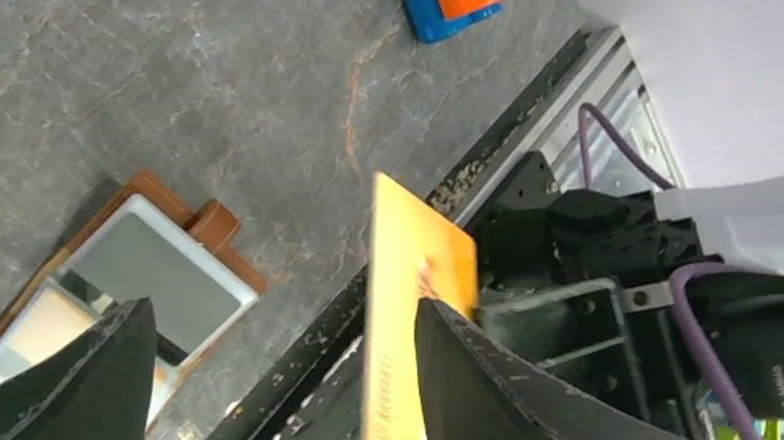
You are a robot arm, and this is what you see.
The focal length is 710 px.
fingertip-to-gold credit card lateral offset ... Right 4.1 cm.
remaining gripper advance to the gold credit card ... 4.5 cm.
